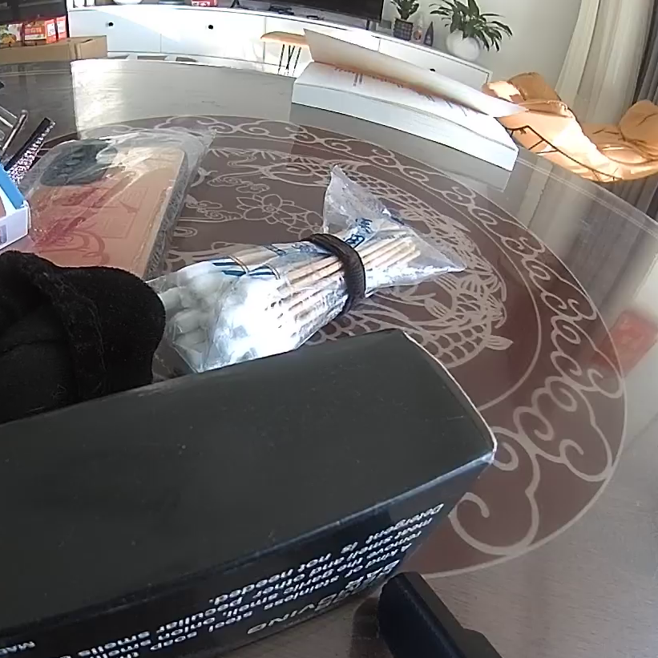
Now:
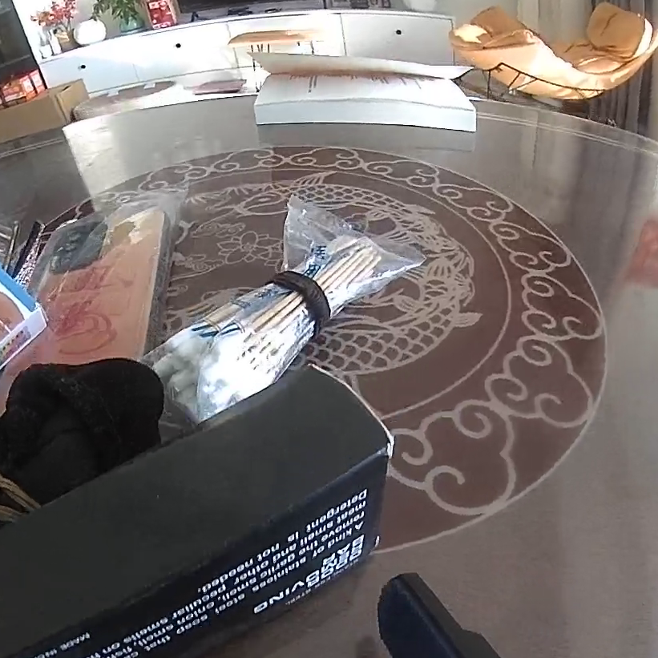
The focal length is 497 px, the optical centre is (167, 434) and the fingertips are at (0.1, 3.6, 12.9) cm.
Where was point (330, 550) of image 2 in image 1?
[364, 570]
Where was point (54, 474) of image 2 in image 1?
[8, 394]
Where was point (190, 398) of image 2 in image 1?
[195, 343]
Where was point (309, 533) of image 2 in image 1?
[364, 546]
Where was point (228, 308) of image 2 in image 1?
[258, 252]
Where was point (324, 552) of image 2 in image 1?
[358, 573]
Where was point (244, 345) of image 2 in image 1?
[276, 295]
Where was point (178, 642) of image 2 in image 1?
out of view
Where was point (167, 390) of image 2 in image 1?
[168, 328]
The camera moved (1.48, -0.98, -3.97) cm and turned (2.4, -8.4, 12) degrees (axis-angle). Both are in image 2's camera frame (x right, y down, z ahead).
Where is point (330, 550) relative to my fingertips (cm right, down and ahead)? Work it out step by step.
Same point in image 1: (364, 570)
Lens distortion: large, but it has little effect on this depth
With the camera's turn undone = (364, 570) rotated by (-2.4, 8.4, -12) degrees = (486, 548)
Shift in x = 486 - 330 = 156 px
Pixels from centre = 486 - 167 = 319 px
Depth = (focal length · move right - pixels from centre · move ahead) / shift = (497 · 1.48 - 319 · (-3.97)) / 156 = (735.56 - (-1266.43)) / 156 = 2001.99 / 156 = 12.8 cm
Right of the camera ≈ 4.5 cm
Down from the camera ≈ 3.2 cm
From the fingertips = (right, down, depth) - fingertips = (4.5, 3.2, 12.8) - (0.1, 3.6, 12.9) = (4.4, -0.4, -0.1) cm
Between the fingers? maybe
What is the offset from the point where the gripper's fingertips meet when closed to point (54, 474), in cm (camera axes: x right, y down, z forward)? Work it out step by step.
Same point in image 1: (8, 394)
Lens distortion: small
With the camera's turn undone = (8, 394) rotated by (-2.4, 8.4, -12) degrees = (82, 441)
Shift in y = 441 - 474 = -33 px
Pixels from centre = 441 - 434 = 7 px
Depth = (focal length · move down - pixels from centre · move ahead) / shift = (497 · (-0.98) - 7 · (-3.97)) / (-33) = (-487.06 - (-27.79)) / (-33) = -459.27 / (-33) = 13.9 cm
Right of the camera = (x - centre x) · depth / focal length = (54 - 167) · 13.9 / 497 = -3.2 cm
Down from the camera = (y - centre y) · depth / focal length = (474 - 434) · 13.9 / 497 = 1.1 cm
From the fingertips = (right, down, depth) - fingertips = (-3.2, 1.1, 13.9) - (0.1, 3.6, 12.9) = (-3.3, -2.5, 1.0) cm
Between the fingers? no
